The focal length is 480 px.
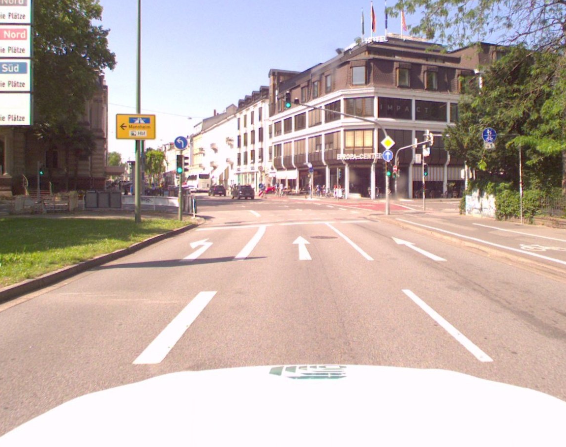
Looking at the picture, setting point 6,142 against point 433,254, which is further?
point 6,142

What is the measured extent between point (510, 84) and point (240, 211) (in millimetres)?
16623

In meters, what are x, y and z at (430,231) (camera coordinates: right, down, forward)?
(5.01, 0.24, 16.01)

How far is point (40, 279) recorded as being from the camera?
8.02 meters

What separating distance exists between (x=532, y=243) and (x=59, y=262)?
1106 centimetres

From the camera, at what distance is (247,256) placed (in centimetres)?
1092

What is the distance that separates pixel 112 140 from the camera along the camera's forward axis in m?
18.7

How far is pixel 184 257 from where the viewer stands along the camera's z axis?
436 inches

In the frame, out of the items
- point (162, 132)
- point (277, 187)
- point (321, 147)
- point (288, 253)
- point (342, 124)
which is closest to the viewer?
point (288, 253)

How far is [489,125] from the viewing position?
21.5 meters

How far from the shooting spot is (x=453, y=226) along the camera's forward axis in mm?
17566

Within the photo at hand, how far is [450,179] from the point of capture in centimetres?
5252

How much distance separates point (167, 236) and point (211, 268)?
7186 millimetres

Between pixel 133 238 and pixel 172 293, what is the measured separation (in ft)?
23.6

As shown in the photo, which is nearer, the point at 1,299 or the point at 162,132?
the point at 1,299

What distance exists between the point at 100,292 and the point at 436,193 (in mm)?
52234

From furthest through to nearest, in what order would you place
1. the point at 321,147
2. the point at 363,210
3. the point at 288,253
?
the point at 321,147 > the point at 363,210 > the point at 288,253

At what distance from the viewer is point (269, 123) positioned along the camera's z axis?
72.5 m

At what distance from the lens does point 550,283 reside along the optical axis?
7704 mm

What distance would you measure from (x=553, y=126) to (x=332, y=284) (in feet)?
54.7

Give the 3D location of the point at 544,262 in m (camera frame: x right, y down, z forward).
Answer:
(5.12, 0.73, 9.17)

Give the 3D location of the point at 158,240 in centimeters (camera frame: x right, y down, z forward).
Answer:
(-376, 50, 1488)
